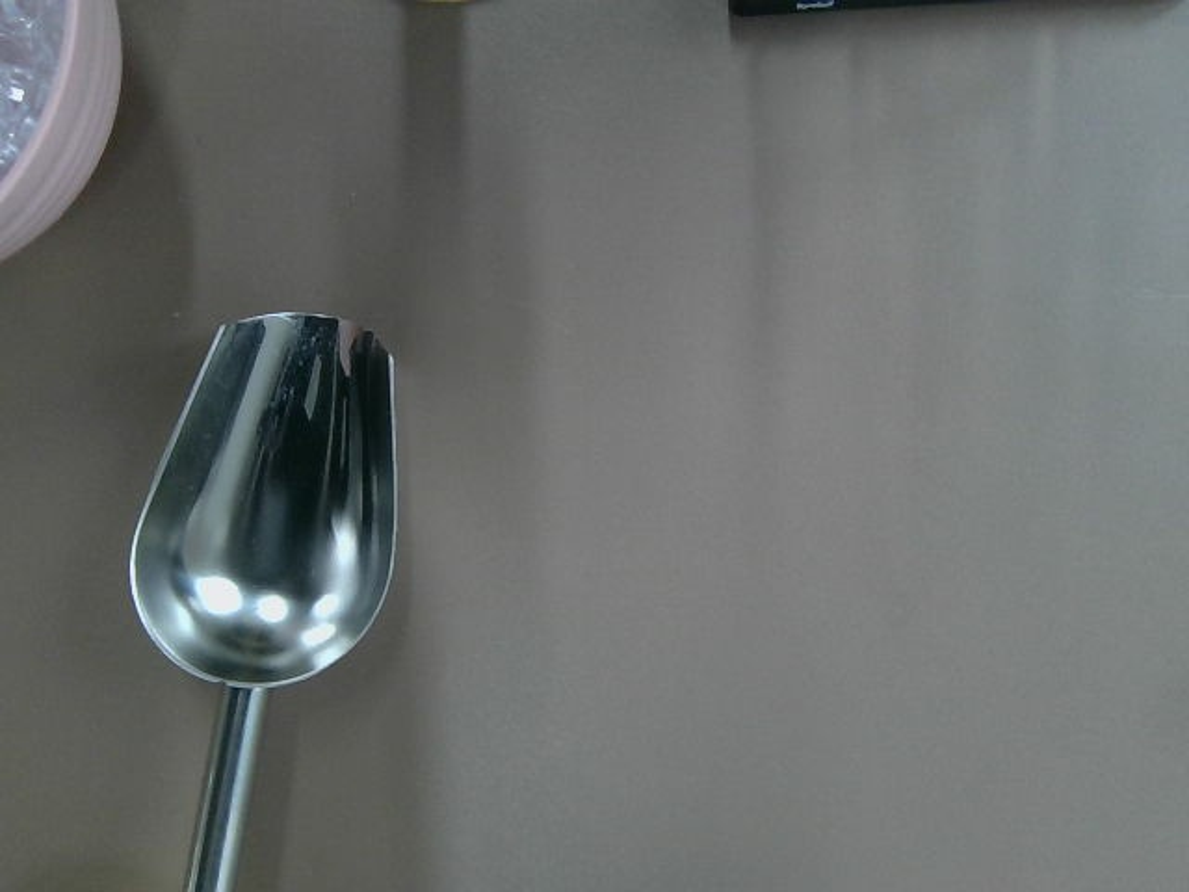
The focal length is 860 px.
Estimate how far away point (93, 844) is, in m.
0.37
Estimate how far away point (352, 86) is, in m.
0.36
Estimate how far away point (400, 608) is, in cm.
36.8
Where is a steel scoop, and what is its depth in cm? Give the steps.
Pixel: (281, 504)
Edge pixels: (131, 555), (358, 640)
Size in the image = √((358 − 131)² + (640 − 555)²) = 242 px
Physical size ≈ 9.1 cm
Depth = focal length × physical size / size in the image = 860 × 9.1 / 242 = 32.3 cm
